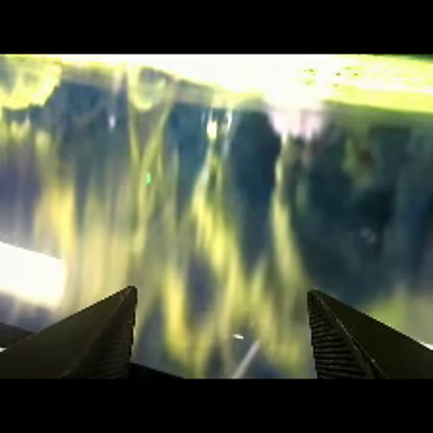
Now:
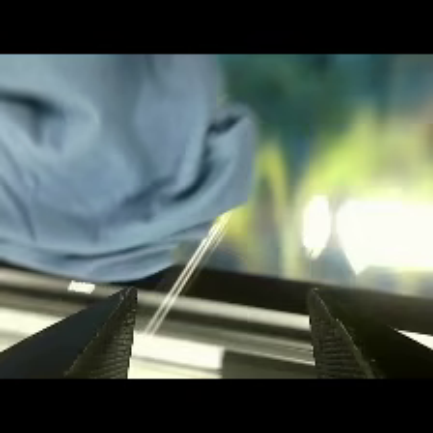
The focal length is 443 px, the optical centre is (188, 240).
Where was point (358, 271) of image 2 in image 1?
out of view
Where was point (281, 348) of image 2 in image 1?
out of view
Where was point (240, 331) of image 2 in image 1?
out of view
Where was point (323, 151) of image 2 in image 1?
hidden
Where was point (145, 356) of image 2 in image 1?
out of view
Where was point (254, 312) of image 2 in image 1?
out of view
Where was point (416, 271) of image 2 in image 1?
out of view
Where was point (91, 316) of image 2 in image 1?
on the gripper
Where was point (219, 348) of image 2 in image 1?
out of view
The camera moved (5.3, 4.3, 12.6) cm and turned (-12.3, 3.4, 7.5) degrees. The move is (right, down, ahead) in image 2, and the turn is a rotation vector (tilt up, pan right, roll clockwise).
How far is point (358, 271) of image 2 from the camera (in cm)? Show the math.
In image 1: out of view, so can't triangulate
Estimated depth: about 35.0 cm
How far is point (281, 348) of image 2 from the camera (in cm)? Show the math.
In image 1: out of view, so can't triangulate
Estimated depth: about 38.8 cm
